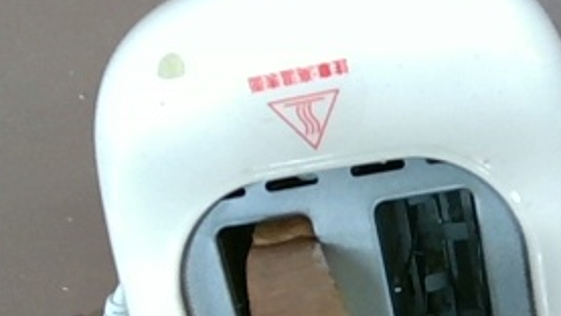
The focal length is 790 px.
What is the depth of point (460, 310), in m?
0.222
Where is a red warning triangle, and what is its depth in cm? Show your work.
Position in the image: (304, 112)
Opposite edges: (303, 96), (313, 146)
Size in pixels = sqrt((313 - 303)**2 + (146 - 96)**2) = 51 px
Actual size ~ 1.2 cm
Depth = focal length * actual size / size in pixels = 790 * 1.2 / 51 = 18.6 cm
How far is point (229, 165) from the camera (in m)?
0.191
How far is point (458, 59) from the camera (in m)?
0.184
